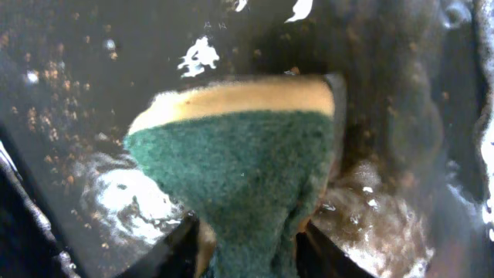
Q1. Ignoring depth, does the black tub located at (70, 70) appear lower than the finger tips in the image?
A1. no

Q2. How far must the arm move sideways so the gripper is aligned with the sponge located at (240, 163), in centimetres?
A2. left: 0.1

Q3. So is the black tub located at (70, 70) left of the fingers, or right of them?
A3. left

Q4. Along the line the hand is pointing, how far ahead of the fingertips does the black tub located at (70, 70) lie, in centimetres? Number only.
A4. 2.0

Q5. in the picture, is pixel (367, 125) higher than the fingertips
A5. yes

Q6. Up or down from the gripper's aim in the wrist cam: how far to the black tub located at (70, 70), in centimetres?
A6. up: 5.6

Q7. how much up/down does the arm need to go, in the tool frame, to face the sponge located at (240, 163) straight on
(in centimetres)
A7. up: 3.7

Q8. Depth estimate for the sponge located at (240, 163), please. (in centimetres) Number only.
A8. 6.8

